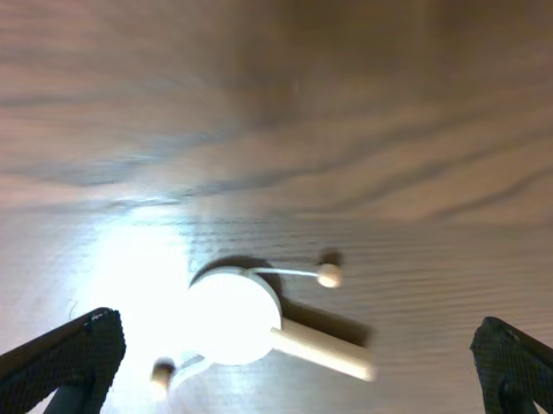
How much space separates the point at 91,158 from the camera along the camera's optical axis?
0.173 meters

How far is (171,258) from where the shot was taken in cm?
18.8

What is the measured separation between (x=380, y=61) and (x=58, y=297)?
194 mm

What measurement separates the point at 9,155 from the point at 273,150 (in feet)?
0.388

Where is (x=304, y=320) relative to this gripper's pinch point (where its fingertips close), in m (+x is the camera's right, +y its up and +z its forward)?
(0.011, -0.027, 0.106)

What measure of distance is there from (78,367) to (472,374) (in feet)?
0.713

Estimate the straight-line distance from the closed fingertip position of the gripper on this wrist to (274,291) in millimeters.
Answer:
96

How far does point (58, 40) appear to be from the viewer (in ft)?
0.519

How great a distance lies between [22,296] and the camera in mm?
194

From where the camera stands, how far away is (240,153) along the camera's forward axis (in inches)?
6.82

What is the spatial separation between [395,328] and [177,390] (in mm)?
127

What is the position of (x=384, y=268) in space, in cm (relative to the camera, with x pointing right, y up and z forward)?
(5.6, -3.2, 19.2)

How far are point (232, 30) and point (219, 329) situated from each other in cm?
14.0

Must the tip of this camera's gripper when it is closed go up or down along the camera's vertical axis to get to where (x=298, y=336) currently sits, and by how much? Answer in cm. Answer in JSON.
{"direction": "down", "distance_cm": 3.1}

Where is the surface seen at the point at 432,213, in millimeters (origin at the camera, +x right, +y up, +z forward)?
(78, -3, 183)

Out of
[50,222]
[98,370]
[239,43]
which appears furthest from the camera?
[50,222]

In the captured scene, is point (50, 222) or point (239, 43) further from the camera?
point (50, 222)

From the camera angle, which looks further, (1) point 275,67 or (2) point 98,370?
(1) point 275,67

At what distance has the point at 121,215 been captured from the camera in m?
0.181

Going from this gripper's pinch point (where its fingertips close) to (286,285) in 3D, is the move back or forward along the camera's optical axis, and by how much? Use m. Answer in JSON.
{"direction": "forward", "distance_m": 0.099}

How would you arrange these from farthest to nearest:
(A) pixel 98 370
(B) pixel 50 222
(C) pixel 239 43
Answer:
(B) pixel 50 222
(C) pixel 239 43
(A) pixel 98 370

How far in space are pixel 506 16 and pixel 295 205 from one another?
125mm

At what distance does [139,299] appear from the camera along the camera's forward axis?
0.195 meters

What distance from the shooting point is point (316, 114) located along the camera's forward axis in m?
0.168

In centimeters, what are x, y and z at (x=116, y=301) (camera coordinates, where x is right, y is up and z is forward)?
(-8.1, -4.9, 19.5)

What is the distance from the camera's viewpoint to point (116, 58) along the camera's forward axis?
0.526 feet
